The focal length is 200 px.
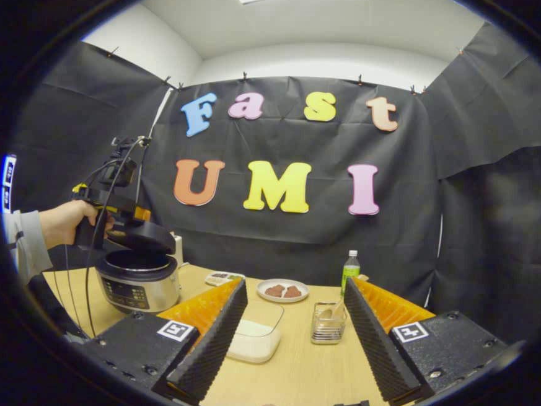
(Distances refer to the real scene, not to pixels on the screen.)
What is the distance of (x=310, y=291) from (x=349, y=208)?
0.508 metres

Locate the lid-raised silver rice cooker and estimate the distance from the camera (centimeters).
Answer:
(140, 281), 35.9 centimeters

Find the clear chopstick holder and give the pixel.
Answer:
[327,325]

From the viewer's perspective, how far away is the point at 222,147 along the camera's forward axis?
1143mm

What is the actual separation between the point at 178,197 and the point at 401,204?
4.185 ft

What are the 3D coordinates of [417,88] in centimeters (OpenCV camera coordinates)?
(106.5, -100.7, 94.1)

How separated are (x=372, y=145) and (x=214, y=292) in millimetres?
1142

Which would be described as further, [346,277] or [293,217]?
[293,217]

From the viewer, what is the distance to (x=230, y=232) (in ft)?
3.566

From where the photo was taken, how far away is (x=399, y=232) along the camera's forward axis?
86.0 centimetres

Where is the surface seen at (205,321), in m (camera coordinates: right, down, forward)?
(-0.038, 0.072, 0.086)

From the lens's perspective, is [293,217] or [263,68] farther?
[263,68]

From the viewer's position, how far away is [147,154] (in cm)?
117.8

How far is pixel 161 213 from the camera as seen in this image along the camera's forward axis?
1.125m

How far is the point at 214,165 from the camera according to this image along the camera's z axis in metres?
1.136

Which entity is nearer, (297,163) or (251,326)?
(251,326)

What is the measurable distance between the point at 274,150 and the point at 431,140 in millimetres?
970

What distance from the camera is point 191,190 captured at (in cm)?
113.1

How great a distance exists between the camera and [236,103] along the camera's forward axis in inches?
46.35
